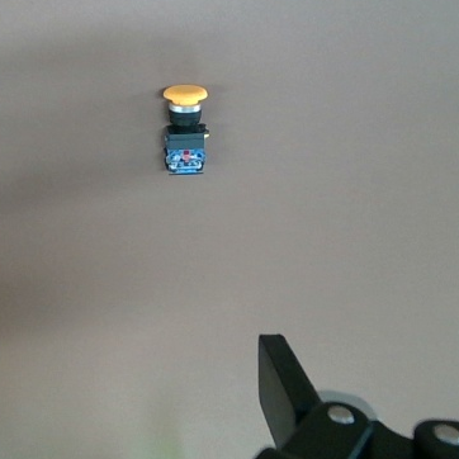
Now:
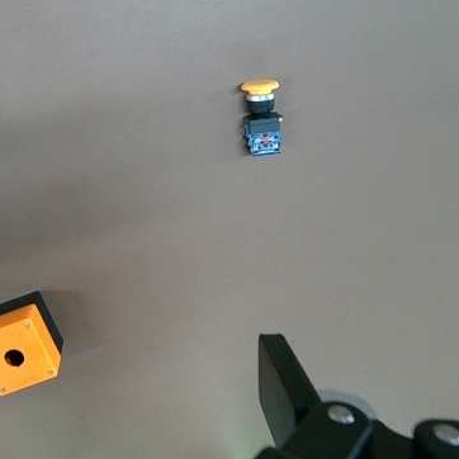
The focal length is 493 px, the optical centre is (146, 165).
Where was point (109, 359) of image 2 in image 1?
[3, 372]
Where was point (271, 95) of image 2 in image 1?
[198, 107]
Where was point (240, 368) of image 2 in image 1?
[146, 392]
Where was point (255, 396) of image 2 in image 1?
[161, 420]
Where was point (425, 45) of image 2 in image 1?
[388, 61]
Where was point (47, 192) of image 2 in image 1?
out of view
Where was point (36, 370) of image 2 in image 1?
out of view
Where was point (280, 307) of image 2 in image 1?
[195, 334]
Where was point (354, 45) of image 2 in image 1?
[304, 54]
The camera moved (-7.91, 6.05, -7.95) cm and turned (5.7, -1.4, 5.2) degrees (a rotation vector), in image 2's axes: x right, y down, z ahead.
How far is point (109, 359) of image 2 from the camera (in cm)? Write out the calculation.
Match in image 1: (3, 372)
Lens distortion: small
Corrected for the turn = (3, 372) rotated by (-5.7, 1.4, -5.2) degrees = (32, 443)
Parallax in y = 443 − 359 = 84 px
Pixels from centre = 443 − 165 = 278 px
Depth = (focal length × move down − pixels from centre × move ahead) ÷ parallax = (493 × 6.05 − 278 × (-7.95)) ÷ 84 = (2982.65 − (-2210.1)) ÷ 84 = 5192.75 ÷ 84 = 61.8 cm
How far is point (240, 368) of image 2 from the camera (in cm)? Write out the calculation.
Match in image 1: (146, 392)
Lens distortion: small
Corrected for the turn = (146, 392) rotated by (-5.7, 1.4, -5.2) degrees = (182, 453)
Parallax in y = 453 − 368 = 85 px
Pixels from centre = 453 − 165 = 288 px
Depth = (focal length × move down − pixels from centre × move ahead) ÷ parallax = (493 × 6.05 − 288 × (-7.95)) ÷ 85 = (2982.65 − (-2289.6)) ÷ 85 = 5272.25 ÷ 85 = 62.0 cm
